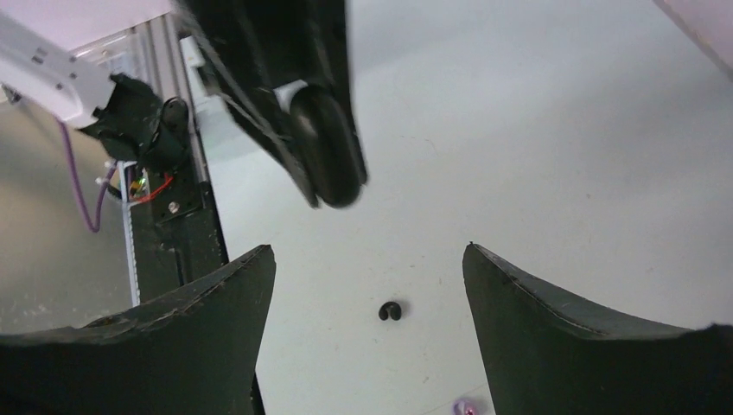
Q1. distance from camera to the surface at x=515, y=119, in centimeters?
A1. Approximately 51 cm.

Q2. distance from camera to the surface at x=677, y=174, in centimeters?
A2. Approximately 45 cm.

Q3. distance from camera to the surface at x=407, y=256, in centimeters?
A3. Approximately 46 cm.

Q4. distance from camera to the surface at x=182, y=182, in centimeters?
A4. Approximately 53 cm.

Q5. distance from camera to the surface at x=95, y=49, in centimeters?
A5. Approximately 67 cm.

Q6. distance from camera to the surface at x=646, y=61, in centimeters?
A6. Approximately 51 cm.

